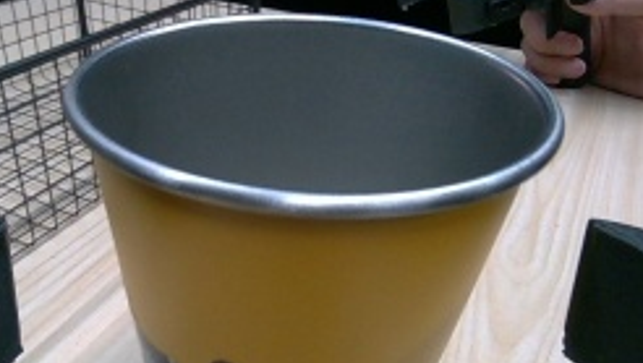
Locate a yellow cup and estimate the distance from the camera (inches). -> <301, 278>, 3.1 inches
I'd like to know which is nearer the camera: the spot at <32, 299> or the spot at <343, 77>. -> spot at <343, 77>
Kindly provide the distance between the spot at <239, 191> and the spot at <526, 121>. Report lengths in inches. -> 2.4
